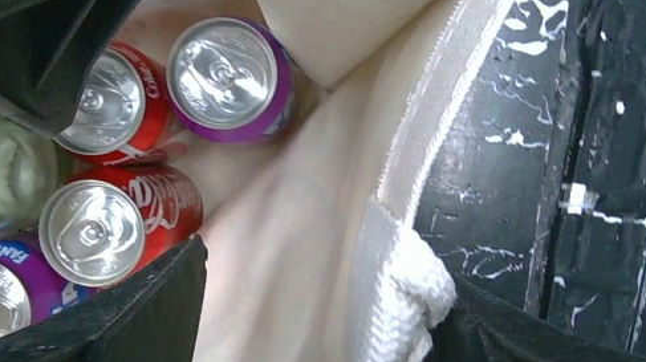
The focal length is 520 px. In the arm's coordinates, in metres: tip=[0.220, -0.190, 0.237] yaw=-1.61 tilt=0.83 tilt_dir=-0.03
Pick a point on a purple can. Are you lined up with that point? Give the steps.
Purple can: pixel (231, 73)
Going straight down, the gripper lands at: (309, 205)
Gap right in the picture ≈ -0.037 m
Gap up in the picture ≈ 0.072 m
Picture right, in the arm's axes = (cos(yaw), sin(yaw)) = (cos(-1.61), sin(-1.61)) = (-0.039, -0.999)
Picture up, in the arm's axes = (-sin(yaw), cos(yaw)) = (0.999, -0.039)
Move = gap right * picture right + gap up * picture up = -0.037 * (-0.039, -0.999) + 0.072 * (0.999, -0.039) = (0.073, 0.034) m
Target = tip + move = (0.220, -0.190) + (0.073, 0.034) = (0.293, -0.156) m
Length of the move = sqrt(0.073^2 + 0.034^2) = 0.081 m
Lined up (within 0.02 m)? 0.081 >= 0.02, so no
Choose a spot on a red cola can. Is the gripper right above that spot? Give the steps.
Red cola can: pixel (117, 216)
Going straight down, the gripper lands at: (309, 205)
Gap right in the picture ≈ -0.094 m
Gap up in the picture ≈ 0.001 m
Picture right, in the arm's axes = (cos(yaw), sin(yaw)) = (cos(-1.61), sin(-1.61)) = (-0.039, -0.999)
Picture up, in the arm's axes = (-sin(yaw), cos(yaw)) = (0.999, -0.039)
Move = gap right * picture right + gap up * picture up = -0.094 * (-0.039, -0.999) + 0.001 * (0.999, -0.039) = (0.005, 0.094) m
Target = tip + move = (0.220, -0.190) + (0.005, 0.094) = (0.225, -0.096) m
Length of the move = sqrt(0.005^2 + 0.094^2) = 0.094 m
Lined up (within 0.02 m)? 0.094 >= 0.02, so no
